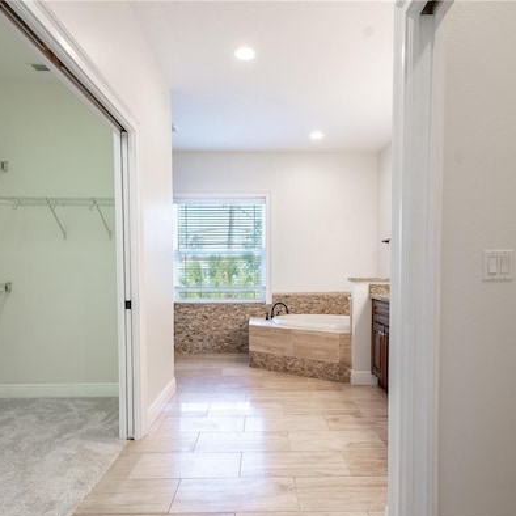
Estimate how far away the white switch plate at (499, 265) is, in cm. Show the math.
Edge pixels: (498, 249), (498, 280)
True size ~ 11.8 cm
Size in the image = 280 - 249 = 31 px
Focal length ~ 370 px
Distance from the camera = focal length * true size / size in the image = 370 * 11.8 / 31 = 140.8 cm
